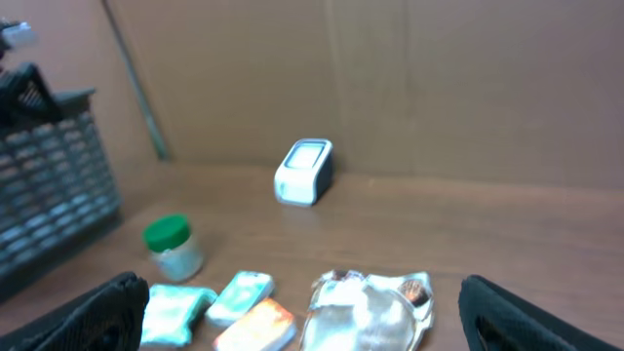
Q: to point at the green packet how must the gripper move in left right and up down
Give it in centimetres.
A: Left by 16.3cm, down by 23.6cm.
Q: Tell me whether the jar is left or right of the end effector.
A: Left.
Q: Tell me how much farther the gripper must advance to line up with the green packet. Give it in centimetres.
A: Approx. 21.5cm.
